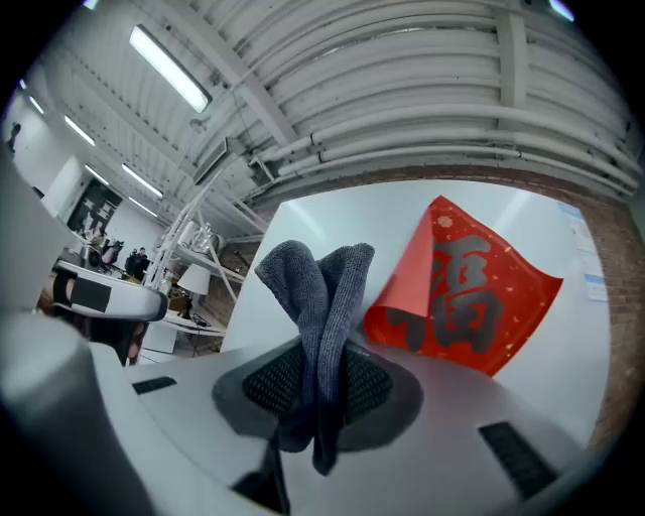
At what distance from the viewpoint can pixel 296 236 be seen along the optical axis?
21.4cm

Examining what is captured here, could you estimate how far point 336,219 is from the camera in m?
0.19

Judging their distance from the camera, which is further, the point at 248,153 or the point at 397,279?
the point at 248,153

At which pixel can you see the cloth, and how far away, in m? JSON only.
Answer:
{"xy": [320, 301], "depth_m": 0.093}

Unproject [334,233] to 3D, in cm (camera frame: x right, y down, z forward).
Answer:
(1.5, -3.5, 18.4)

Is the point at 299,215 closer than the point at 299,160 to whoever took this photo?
Yes

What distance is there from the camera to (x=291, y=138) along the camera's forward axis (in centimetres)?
122.6

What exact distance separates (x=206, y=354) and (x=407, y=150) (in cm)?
236.1

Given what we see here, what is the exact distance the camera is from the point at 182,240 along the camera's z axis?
2.892ft

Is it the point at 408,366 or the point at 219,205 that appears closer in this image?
the point at 408,366

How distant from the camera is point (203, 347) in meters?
1.17

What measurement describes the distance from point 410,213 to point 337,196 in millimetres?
106

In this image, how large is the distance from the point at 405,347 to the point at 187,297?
1290 mm

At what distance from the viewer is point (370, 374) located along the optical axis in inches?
2.59

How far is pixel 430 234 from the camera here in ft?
0.33

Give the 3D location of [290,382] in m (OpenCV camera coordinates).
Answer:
(-0.019, 0.073, 0.077)

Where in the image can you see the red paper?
(465, 301)

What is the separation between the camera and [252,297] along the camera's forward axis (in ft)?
0.66

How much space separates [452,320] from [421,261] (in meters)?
0.05
